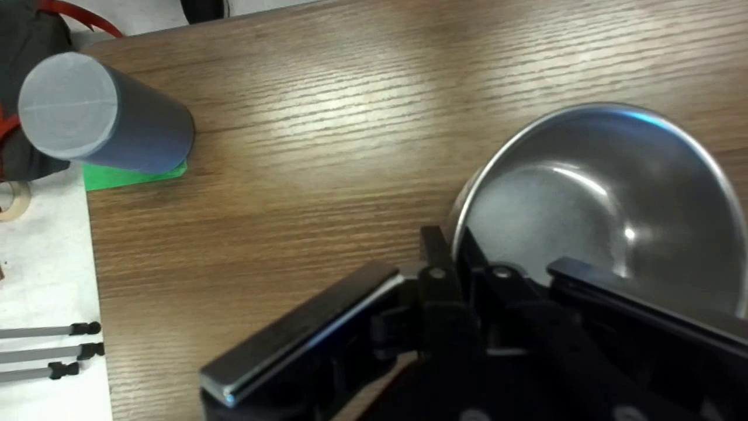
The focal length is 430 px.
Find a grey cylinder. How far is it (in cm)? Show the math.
Position in the image: (111, 116)
Edge pixels: (98, 164), (114, 69)
Apparent size = √((114 − 98)² + (164 − 69)²) = 96 px
True size ≈ 4.1 cm
Depth = focal length × true size ÷ apparent size = 430 × 4.1 ÷ 96 = 18.4 cm
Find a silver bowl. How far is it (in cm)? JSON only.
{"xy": [614, 193], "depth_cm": 19.5}
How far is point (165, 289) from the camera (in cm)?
23.5
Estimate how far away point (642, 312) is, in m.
0.108
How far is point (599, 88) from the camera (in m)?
0.217
